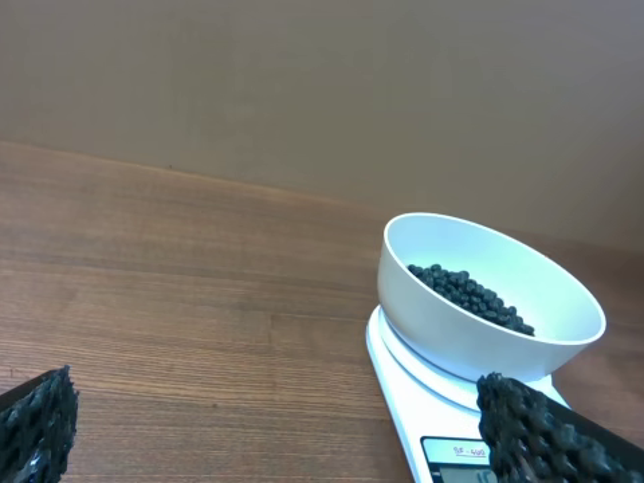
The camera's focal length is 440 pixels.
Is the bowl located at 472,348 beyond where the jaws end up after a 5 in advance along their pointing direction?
Yes

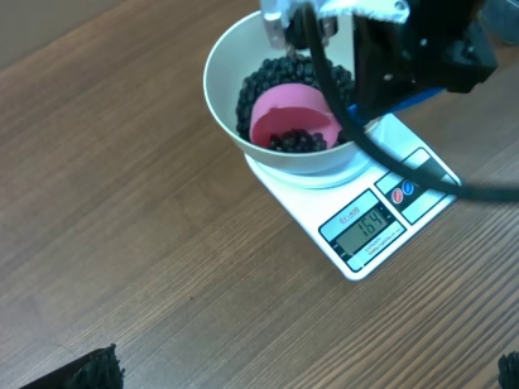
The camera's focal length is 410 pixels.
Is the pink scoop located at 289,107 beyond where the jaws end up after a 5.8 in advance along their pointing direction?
Yes

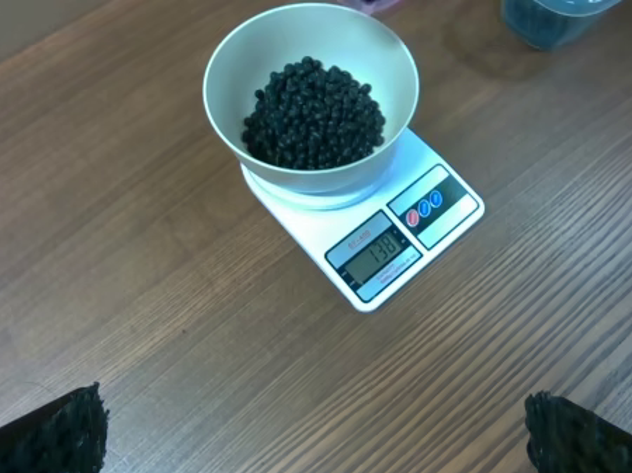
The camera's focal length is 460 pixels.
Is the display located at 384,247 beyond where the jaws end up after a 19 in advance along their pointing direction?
No

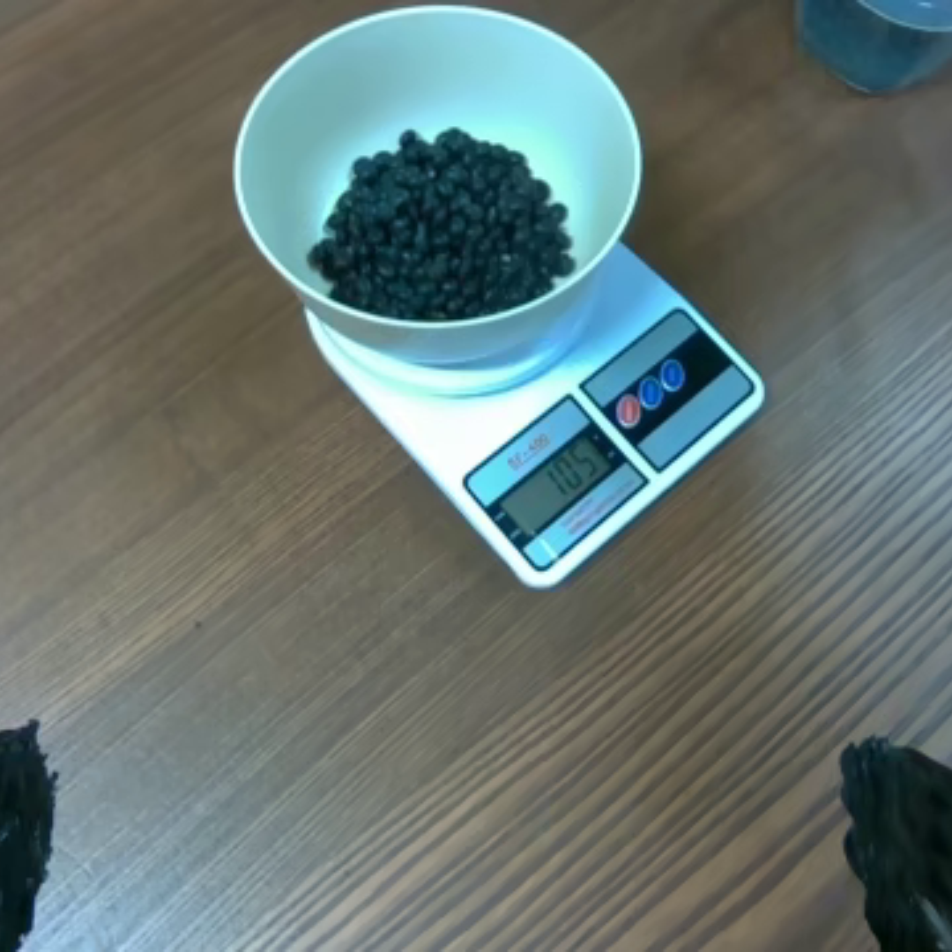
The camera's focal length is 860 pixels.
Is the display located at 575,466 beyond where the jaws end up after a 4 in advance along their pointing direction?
Yes

